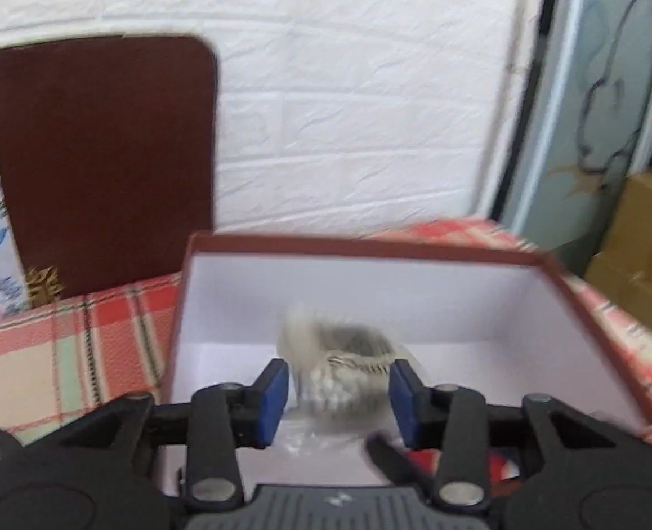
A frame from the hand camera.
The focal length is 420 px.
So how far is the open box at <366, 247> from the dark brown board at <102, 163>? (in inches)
9.0
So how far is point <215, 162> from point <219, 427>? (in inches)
14.0
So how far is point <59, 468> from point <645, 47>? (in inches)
55.1
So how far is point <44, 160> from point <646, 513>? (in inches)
15.2
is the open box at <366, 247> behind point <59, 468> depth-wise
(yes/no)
Yes
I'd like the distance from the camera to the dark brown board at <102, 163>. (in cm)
31.0
